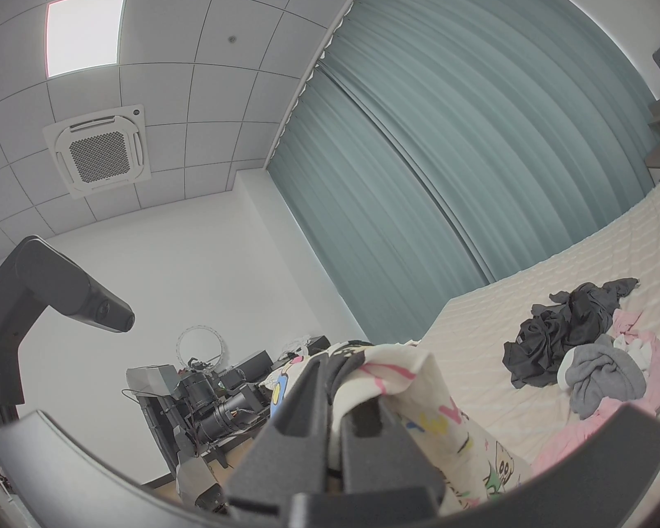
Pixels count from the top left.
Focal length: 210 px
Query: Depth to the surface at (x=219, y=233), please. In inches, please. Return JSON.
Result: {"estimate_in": 98.6}
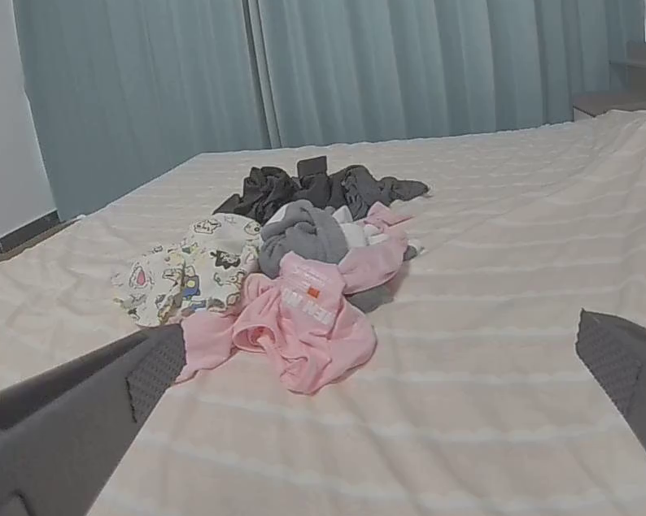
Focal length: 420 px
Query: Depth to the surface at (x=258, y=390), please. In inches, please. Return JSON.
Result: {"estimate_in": 20.4}
